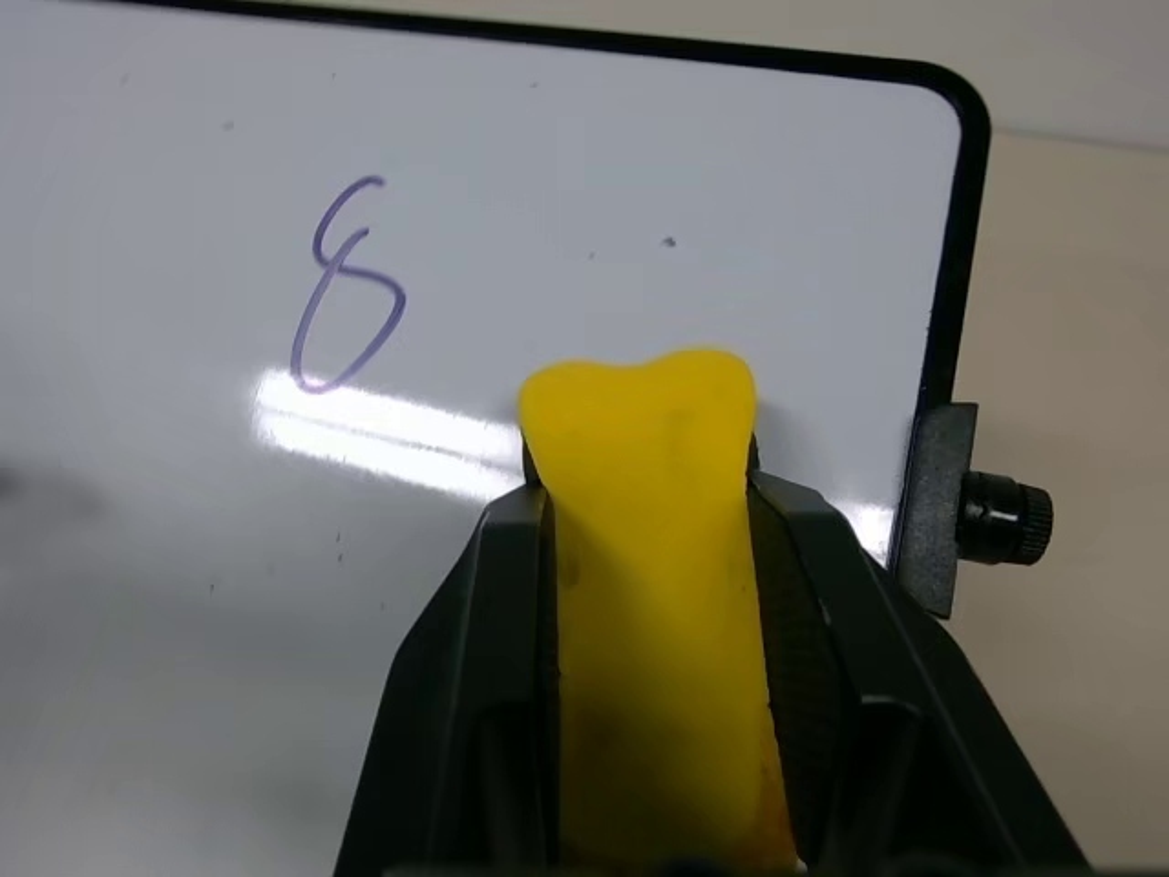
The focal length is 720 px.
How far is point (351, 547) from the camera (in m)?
0.120
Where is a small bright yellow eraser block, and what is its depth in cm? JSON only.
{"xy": [671, 775], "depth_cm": 8.7}
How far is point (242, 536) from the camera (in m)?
0.122
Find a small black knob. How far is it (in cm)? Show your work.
Position in the image: (1005, 516)
Edges: (1001, 561), (1010, 479)
Span in pixels = √((1010 − 1001)² + (561 − 479)²) = 82 px
Real span ≈ 1.2 cm
Depth = focal length × real span ÷ span in pixels = 720 × 1.2 ÷ 82 = 10.5 cm
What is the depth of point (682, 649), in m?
0.091
